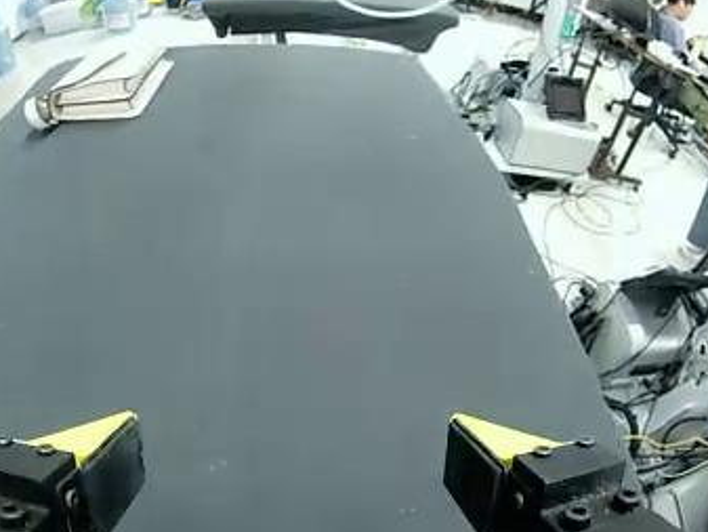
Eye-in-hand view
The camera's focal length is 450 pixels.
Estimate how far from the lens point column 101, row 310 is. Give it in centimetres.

31.1 centimetres

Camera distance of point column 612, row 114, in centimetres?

279.2 centimetres

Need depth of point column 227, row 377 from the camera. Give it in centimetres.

29.2 centimetres

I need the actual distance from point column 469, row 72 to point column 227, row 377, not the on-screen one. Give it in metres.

2.342 metres

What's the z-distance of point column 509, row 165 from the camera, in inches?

73.1 inches

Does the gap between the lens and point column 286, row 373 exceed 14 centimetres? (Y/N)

Y

